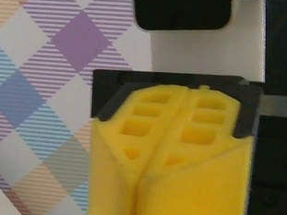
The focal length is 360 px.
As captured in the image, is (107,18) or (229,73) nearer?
(229,73)

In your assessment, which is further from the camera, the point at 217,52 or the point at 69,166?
the point at 69,166

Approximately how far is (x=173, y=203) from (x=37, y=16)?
708mm

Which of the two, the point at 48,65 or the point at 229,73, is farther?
the point at 48,65

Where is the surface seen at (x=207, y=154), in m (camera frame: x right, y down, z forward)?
(0.017, 0.013, 0.098)

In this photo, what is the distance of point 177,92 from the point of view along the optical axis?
5.34 inches

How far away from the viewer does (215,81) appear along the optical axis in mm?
147

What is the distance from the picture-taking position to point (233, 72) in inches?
6.73

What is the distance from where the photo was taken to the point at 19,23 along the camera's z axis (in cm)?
73.2

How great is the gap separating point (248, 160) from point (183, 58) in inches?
3.11

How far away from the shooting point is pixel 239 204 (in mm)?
104

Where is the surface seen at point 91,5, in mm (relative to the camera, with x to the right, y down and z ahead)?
(-104, -199, 732)

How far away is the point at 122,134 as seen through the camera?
0.372ft

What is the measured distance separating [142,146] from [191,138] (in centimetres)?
1.7

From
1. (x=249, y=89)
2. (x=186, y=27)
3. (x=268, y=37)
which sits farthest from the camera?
(x=268, y=37)

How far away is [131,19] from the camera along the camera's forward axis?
733mm

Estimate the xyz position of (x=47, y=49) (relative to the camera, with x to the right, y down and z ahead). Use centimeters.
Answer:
(-19.5, -11.7, 73.2)

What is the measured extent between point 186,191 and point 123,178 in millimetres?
16

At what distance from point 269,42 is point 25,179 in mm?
629

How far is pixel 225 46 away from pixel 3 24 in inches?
26.20

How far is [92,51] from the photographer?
2.403 ft

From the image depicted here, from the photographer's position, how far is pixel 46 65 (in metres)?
0.732

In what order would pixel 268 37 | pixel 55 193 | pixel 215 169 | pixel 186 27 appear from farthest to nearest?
1. pixel 55 193
2. pixel 268 37
3. pixel 186 27
4. pixel 215 169
